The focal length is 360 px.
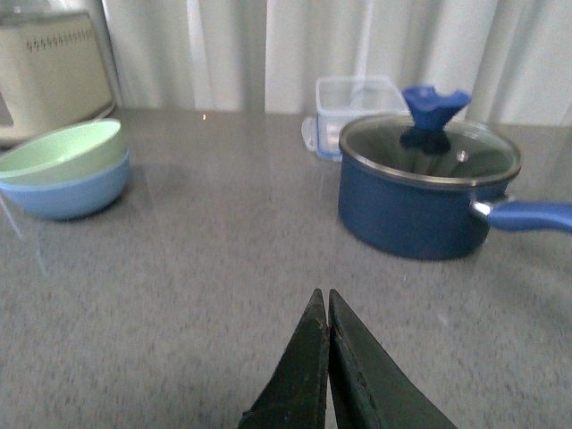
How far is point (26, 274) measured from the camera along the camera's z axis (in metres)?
0.32

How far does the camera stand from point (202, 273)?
1.062 feet

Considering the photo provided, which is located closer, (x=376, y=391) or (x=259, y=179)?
(x=376, y=391)

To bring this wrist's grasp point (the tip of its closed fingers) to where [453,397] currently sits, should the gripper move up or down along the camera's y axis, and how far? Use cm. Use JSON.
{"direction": "down", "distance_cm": 9.2}

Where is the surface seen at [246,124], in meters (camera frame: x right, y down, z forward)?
(-0.075, -0.177, 0.668)

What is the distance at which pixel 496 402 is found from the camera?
223 mm

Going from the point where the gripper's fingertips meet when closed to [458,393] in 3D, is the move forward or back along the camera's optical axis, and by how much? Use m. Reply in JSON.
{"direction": "forward", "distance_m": 0.128}

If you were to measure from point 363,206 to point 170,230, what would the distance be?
204mm

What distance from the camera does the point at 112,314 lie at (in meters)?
0.28

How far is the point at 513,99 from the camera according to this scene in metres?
0.67

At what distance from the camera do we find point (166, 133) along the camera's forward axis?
629mm

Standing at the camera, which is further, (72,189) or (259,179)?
(259,179)

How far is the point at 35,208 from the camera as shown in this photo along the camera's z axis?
1.192ft

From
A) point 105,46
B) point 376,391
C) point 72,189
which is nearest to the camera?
point 376,391

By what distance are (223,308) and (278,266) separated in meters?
0.07

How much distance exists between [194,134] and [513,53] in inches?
23.39

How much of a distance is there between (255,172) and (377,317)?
0.929ft

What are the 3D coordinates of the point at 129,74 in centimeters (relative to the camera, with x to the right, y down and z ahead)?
(-32.1, -29.4, 72.1)

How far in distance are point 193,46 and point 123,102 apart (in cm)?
20.7

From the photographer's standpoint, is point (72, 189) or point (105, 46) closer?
point (72, 189)

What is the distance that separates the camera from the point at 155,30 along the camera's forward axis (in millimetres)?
680

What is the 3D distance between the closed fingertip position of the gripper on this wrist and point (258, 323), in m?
0.19

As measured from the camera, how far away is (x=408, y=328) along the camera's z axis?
0.893 feet

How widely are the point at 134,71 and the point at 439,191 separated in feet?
2.19

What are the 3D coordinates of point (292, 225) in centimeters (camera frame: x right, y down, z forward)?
(0.7, 0.7, 38.8)

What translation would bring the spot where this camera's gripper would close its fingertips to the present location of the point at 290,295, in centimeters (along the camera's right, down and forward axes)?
(-0.5, 4.2, 20.1)

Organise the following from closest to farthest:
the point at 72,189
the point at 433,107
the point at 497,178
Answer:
the point at 497,178
the point at 433,107
the point at 72,189
